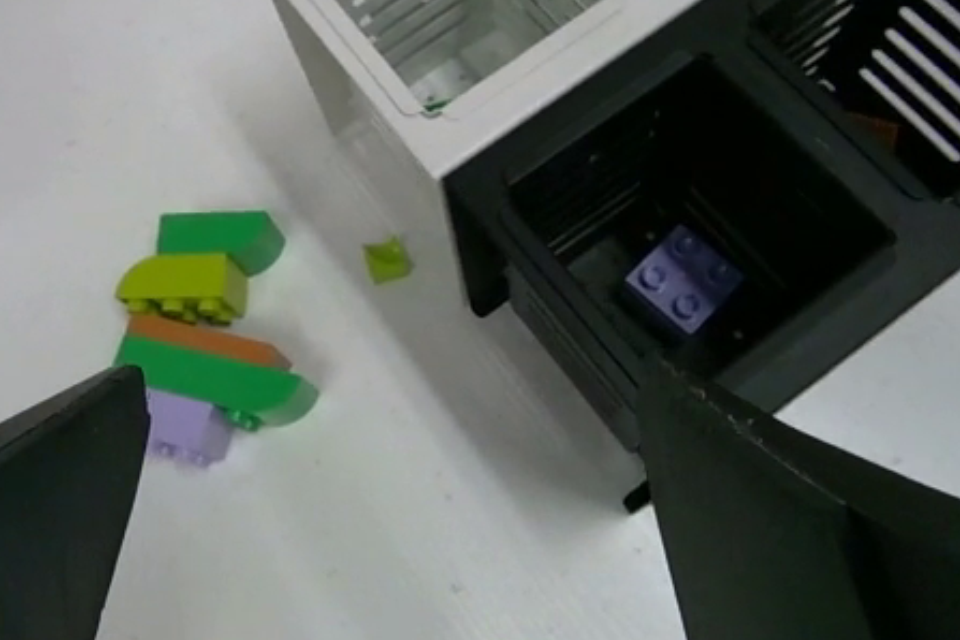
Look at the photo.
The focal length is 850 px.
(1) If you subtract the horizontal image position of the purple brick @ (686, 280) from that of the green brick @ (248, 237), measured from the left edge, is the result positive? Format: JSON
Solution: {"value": "no"}
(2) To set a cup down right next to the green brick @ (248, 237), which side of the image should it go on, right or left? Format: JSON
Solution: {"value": "left"}
